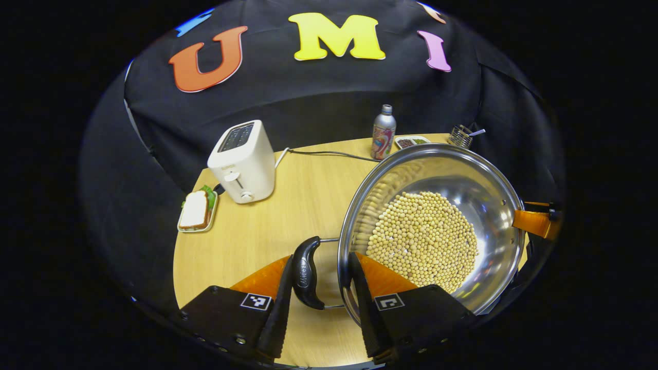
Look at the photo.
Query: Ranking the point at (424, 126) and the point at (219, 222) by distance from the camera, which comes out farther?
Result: point at (424, 126)
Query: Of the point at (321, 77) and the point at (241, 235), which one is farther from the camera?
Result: point at (321, 77)
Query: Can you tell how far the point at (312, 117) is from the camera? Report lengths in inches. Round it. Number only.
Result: 17
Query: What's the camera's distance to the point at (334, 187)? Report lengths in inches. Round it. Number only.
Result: 10
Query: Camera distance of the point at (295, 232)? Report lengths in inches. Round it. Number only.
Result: 8
